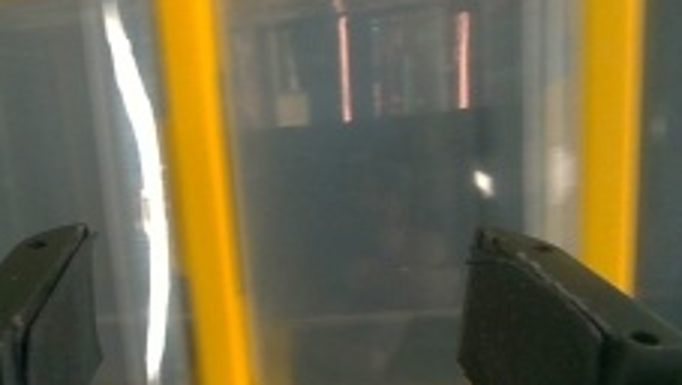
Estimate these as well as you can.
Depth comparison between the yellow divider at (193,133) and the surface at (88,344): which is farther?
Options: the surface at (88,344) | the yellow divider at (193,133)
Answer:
the yellow divider at (193,133)
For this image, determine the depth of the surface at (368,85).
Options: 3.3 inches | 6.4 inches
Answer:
6.4 inches
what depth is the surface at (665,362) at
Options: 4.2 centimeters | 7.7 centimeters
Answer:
7.7 centimeters
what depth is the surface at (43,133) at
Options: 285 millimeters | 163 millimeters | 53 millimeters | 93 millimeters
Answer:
163 millimeters
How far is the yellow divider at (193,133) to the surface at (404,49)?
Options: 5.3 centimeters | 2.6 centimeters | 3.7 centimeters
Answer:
5.3 centimeters
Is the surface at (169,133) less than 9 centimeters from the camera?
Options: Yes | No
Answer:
No
